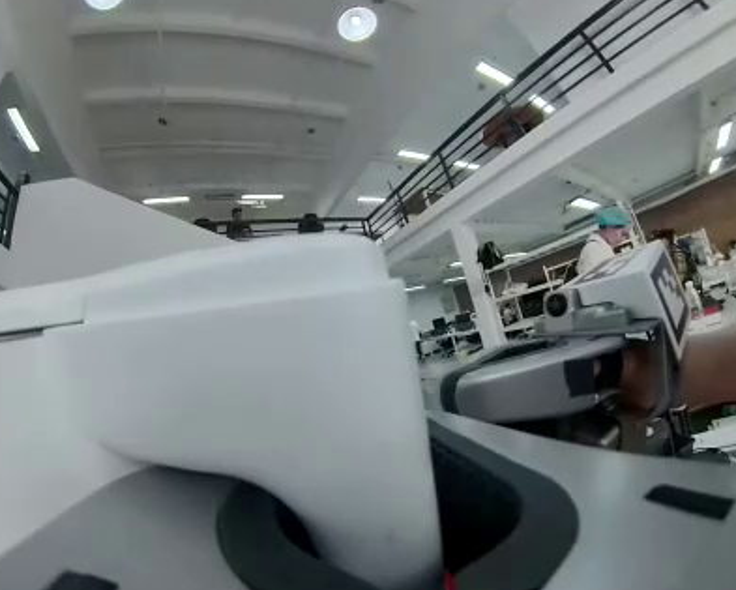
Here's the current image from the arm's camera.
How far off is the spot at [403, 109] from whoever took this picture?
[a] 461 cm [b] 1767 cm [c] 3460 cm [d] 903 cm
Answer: [a]
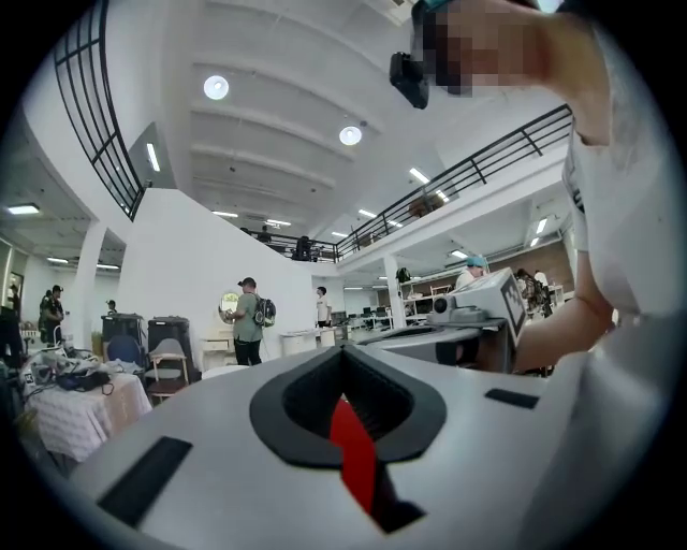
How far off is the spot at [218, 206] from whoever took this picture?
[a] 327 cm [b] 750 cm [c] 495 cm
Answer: [c]
